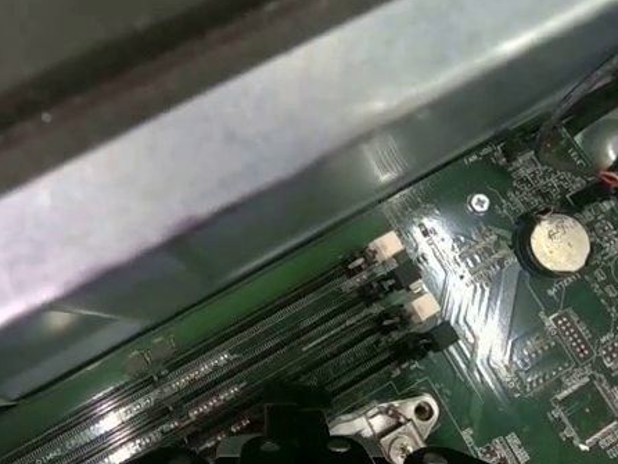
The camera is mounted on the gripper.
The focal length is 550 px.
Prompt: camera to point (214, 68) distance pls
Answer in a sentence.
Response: From the viewpoint of this photo, point (214, 68) is 3 cm away.

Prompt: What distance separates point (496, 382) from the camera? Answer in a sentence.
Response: The image puts point (496, 382) at a depth of 18 cm.

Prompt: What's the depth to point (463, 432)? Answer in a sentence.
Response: From the viewpoint of this photo, point (463, 432) is 18 cm away.

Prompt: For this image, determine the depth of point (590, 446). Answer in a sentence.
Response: The camera depth at point (590, 446) is 18 cm.

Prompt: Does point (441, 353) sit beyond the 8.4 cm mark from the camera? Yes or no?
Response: Yes.

